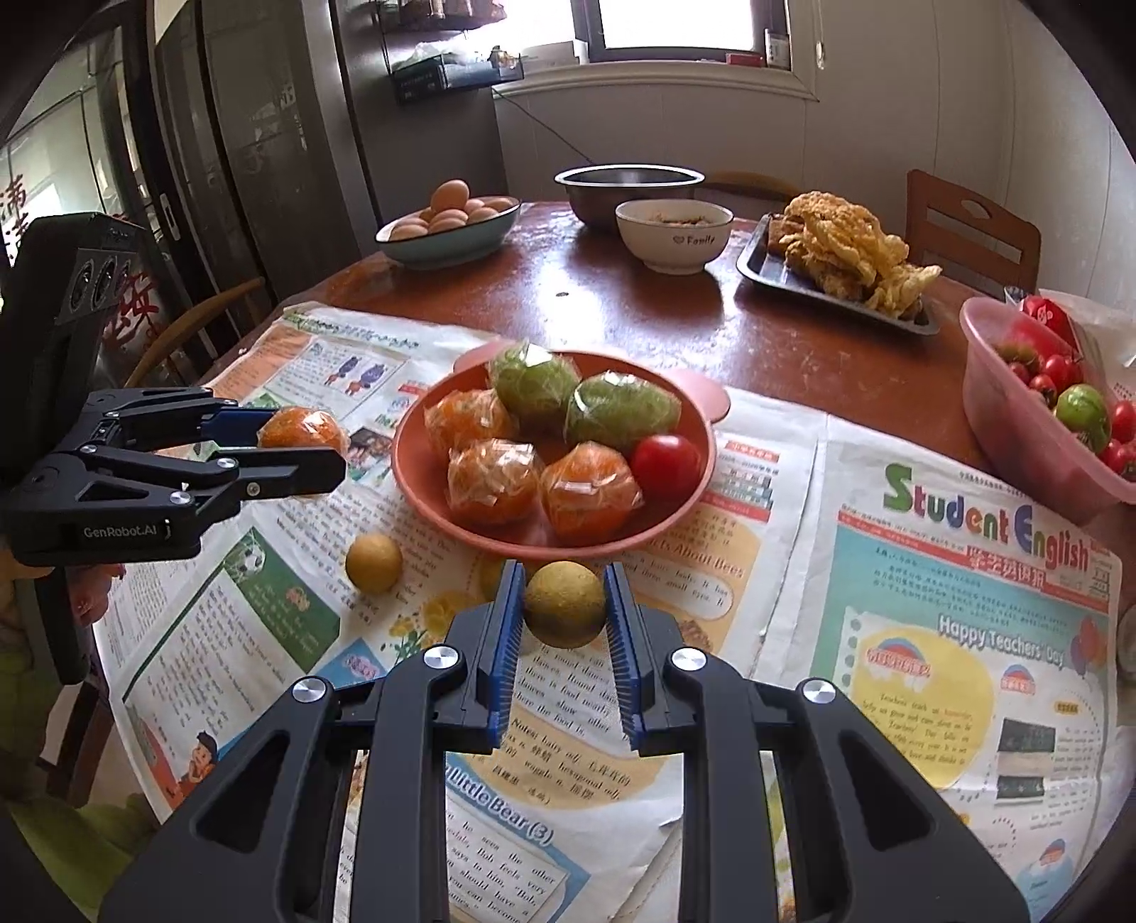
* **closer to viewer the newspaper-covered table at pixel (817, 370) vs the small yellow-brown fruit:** the small yellow-brown fruit
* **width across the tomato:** 30 mm
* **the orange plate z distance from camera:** 198 mm
